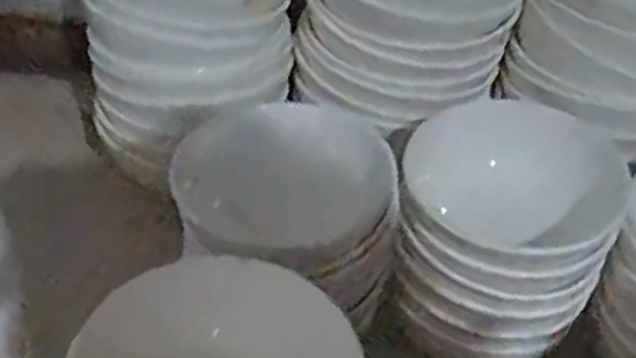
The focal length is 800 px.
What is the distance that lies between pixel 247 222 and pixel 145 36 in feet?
0.579

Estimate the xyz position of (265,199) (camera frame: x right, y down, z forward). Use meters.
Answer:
(-0.041, 0.016, 0.614)

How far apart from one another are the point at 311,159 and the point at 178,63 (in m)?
0.149

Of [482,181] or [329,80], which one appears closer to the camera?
[482,181]

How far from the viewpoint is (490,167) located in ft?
1.971

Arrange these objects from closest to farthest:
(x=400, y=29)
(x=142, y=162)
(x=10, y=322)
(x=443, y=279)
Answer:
1. (x=10, y=322)
2. (x=443, y=279)
3. (x=400, y=29)
4. (x=142, y=162)

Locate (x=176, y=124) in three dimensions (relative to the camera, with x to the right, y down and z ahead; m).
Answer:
(-0.119, -0.046, 0.666)

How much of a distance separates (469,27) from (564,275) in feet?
0.654

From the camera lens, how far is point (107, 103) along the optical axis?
689mm

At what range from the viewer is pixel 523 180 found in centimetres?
59.8

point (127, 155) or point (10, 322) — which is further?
point (127, 155)

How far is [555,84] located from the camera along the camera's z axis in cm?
63.8

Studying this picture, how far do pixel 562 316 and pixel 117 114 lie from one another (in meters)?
0.396

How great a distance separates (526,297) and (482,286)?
0.099ft

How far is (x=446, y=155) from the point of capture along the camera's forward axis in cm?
60.2

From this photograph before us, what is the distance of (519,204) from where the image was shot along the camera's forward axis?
601 millimetres

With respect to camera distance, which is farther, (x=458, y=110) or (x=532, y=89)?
(x=532, y=89)

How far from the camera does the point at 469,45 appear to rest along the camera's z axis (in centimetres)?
62.0

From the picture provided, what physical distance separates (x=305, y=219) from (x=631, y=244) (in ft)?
0.747

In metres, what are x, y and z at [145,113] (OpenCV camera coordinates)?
(-0.147, -0.056, 0.675)

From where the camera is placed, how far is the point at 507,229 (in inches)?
23.61

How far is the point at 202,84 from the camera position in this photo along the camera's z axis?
649mm

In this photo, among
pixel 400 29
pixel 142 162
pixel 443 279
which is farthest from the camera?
pixel 142 162
